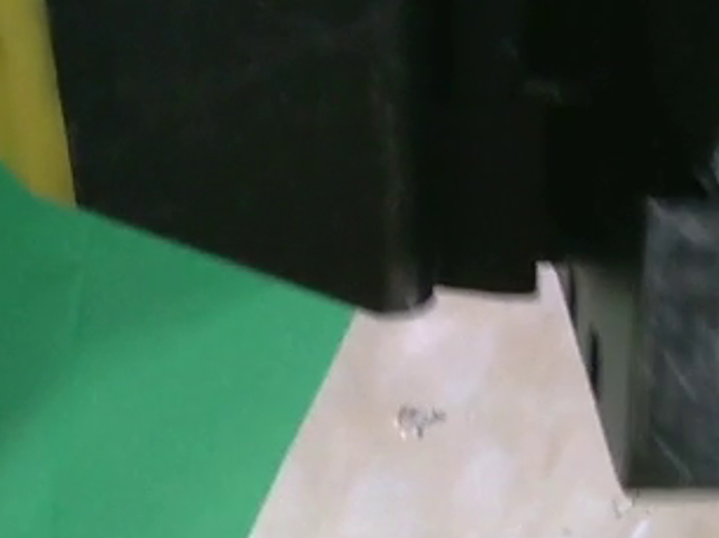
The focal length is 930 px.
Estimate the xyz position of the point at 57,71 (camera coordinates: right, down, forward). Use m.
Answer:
(-0.024, -0.016, 0.076)

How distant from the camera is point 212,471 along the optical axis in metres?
0.143

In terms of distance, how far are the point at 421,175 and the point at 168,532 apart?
0.085 m

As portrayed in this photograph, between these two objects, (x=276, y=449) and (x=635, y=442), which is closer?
(x=635, y=442)

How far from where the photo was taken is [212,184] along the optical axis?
0.077m

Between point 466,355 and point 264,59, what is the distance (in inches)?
4.55

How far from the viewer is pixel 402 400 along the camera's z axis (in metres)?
0.169

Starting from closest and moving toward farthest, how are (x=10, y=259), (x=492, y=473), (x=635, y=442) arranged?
(x=635, y=442), (x=10, y=259), (x=492, y=473)

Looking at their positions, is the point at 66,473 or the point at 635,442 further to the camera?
the point at 66,473

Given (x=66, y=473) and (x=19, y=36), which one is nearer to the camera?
(x=19, y=36)

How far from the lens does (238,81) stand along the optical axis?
7.3cm

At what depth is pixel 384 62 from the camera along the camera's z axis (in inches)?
2.84

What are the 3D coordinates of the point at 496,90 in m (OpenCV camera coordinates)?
(0.011, -0.015, 0.076)

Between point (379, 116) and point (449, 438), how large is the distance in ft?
0.375

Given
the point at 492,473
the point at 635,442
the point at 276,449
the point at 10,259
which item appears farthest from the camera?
the point at 492,473

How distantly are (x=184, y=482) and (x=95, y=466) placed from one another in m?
0.015

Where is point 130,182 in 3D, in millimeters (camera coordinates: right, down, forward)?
(-19, -7, 78)

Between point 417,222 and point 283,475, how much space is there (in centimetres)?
8.5

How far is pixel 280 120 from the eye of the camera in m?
0.074

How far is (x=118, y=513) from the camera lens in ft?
0.437

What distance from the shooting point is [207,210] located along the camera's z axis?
0.255 feet

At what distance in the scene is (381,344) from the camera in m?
0.165

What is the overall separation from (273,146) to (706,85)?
1.37 inches
